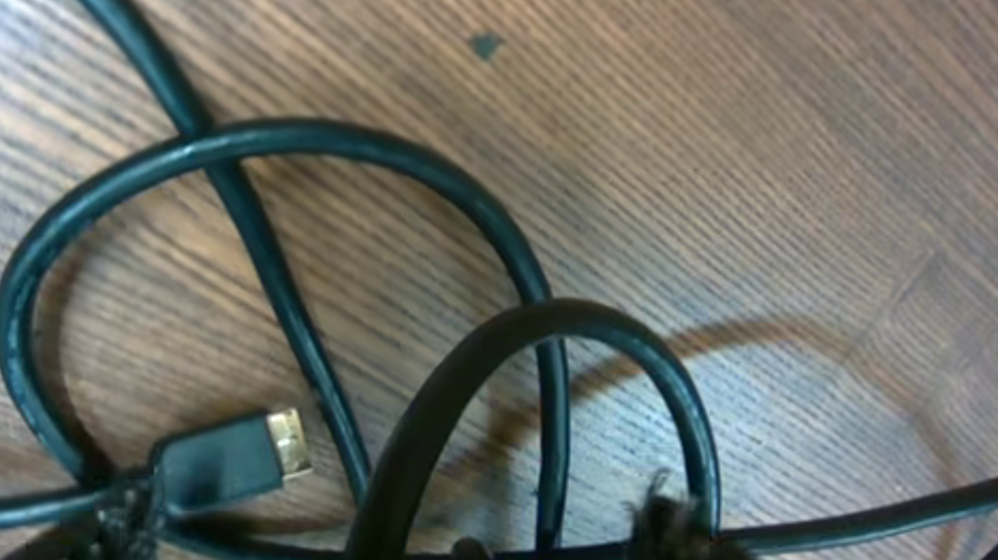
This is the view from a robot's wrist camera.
Could you tell me how far to the left or right the small plug near (236, 467) is from the fingers? left by 3 centimeters
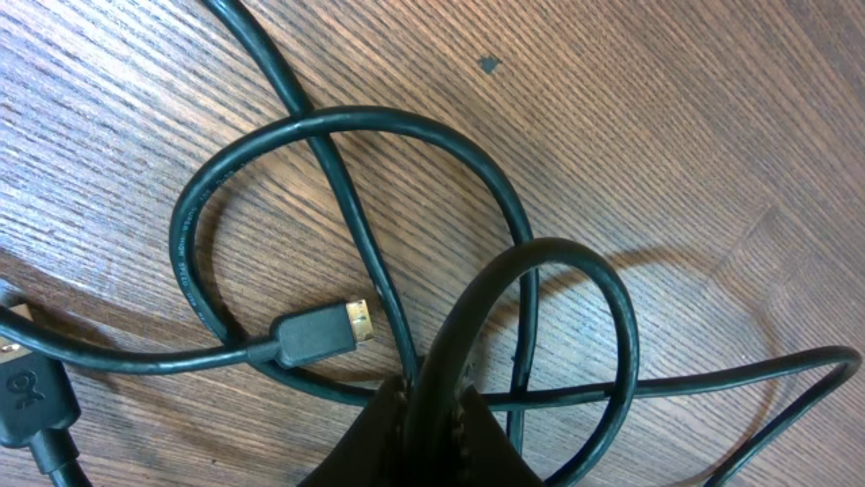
Could you tell me how far to the left or right the flat plug near (39, 440) is from the fingers? left by 9 centimeters
